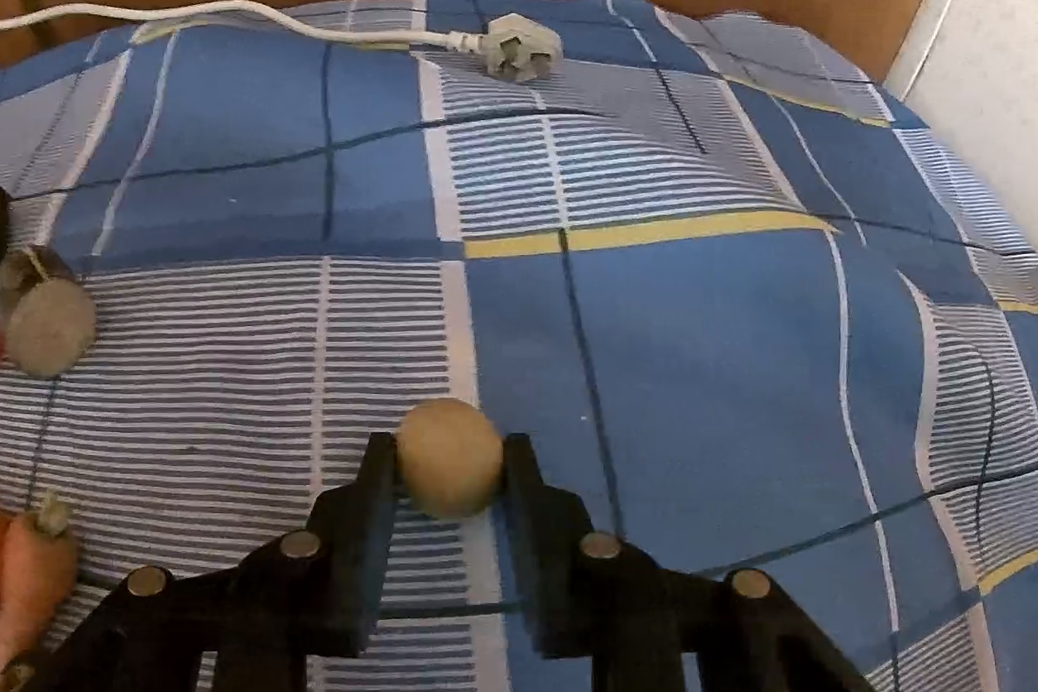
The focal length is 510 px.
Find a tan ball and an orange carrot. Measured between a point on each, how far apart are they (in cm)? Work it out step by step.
Tan ball: at (451, 453), depth ~ 10.3 cm
Orange carrot: at (37, 546), depth ~ 8.6 cm
Difference in the image plane ~ 10.8 cm
Depth difference = 10.3 - 8.6 = 1.7 cm
Straight-line distance = sqrt(difference in the image plane**2 + depth difference**2) = sqrt(10.8**2 + 1.7**2) = 10.9 cm
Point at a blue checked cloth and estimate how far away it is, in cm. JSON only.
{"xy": [755, 319], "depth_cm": 14.4}
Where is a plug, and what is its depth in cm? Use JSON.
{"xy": [521, 50], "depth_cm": 21.1}
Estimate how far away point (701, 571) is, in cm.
11.0
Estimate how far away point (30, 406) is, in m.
0.126
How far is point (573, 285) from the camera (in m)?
0.159
